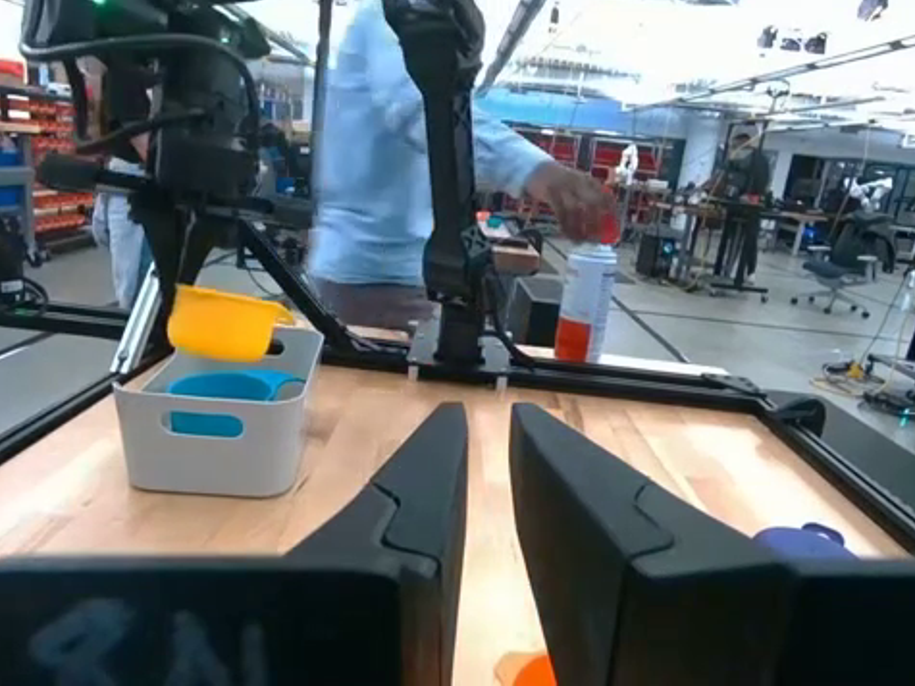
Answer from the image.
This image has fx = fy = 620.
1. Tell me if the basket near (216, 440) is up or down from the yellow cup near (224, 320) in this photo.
down
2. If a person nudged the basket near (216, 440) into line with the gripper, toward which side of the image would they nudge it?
right
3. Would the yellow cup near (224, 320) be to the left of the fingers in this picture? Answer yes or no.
yes
